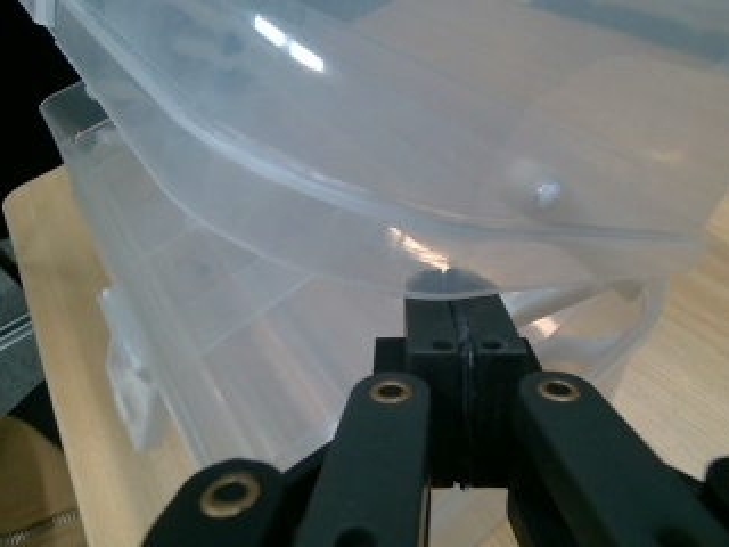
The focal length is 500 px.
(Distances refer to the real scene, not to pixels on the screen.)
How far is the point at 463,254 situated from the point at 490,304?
16 millimetres

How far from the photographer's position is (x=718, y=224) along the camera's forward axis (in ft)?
1.030

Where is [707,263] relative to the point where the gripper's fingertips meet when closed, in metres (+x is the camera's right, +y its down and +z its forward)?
(0.200, -0.013, 0.186)

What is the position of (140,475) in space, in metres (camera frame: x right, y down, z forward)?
(-0.130, 0.117, 0.298)

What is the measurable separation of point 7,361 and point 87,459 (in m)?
1.197

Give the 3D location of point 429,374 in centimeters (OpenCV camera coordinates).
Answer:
(1.0, 1.6, 7.9)

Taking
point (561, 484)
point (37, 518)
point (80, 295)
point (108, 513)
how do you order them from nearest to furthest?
1. point (561, 484)
2. point (108, 513)
3. point (37, 518)
4. point (80, 295)

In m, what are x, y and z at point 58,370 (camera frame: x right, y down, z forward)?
(-0.217, 0.069, 0.370)

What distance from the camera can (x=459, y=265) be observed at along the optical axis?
109mm

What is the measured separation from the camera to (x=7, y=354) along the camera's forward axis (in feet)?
4.252

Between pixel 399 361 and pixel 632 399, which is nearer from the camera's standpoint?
pixel 399 361

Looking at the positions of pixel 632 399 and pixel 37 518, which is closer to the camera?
pixel 632 399

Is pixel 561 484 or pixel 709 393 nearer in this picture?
pixel 561 484

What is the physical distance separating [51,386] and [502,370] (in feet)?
1.238

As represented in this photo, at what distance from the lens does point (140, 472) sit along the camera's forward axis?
0.300 metres

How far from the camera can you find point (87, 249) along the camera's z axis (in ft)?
1.492

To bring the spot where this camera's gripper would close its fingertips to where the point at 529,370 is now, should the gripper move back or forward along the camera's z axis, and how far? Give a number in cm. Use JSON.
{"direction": "back", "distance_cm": 3.3}

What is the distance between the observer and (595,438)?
0.190ft

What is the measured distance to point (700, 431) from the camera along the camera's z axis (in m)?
0.236

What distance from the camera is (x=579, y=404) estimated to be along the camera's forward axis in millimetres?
65

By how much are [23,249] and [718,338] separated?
0.557 metres

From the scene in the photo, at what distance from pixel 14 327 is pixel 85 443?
1.277m

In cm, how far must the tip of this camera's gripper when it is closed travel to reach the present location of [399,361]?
2.9

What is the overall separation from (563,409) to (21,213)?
591 mm

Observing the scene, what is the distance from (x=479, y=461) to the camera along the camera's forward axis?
0.079 metres

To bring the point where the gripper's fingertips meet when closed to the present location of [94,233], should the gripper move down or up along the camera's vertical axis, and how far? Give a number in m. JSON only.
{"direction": "up", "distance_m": 0.042}

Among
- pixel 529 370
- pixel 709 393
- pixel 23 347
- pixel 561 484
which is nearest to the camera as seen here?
pixel 561 484
